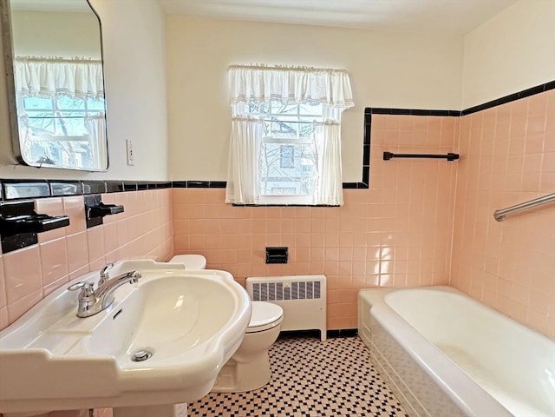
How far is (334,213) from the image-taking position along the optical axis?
2104mm

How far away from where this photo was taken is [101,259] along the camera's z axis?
3.42ft

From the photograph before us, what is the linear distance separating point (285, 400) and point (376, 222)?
1331mm

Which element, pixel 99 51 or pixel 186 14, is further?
pixel 186 14

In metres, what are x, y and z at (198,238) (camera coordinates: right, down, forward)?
(-0.57, 0.22, 2.04)

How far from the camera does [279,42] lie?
6.47ft

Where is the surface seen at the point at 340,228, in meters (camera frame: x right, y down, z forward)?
(0.47, 0.15, 2.12)

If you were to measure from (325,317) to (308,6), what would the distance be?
83.5 inches

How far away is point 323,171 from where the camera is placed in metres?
2.00

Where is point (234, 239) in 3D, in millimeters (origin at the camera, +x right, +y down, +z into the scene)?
(-315, 226, 2064)

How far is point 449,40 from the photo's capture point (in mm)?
2102

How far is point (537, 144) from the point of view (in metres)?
1.59

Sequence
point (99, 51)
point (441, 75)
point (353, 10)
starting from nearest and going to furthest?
point (99, 51) → point (353, 10) → point (441, 75)

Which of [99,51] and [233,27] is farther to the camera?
[233,27]

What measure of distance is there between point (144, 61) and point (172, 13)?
0.62 meters

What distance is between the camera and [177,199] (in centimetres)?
201

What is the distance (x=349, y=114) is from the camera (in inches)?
81.0

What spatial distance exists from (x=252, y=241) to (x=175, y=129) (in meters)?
0.96

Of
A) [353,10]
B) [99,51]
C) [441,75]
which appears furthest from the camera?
[441,75]

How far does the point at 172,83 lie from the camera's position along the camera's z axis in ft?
6.31

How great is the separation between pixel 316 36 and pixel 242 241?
1.55 m

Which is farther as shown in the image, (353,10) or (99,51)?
(353,10)

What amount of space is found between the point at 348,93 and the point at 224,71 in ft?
2.89
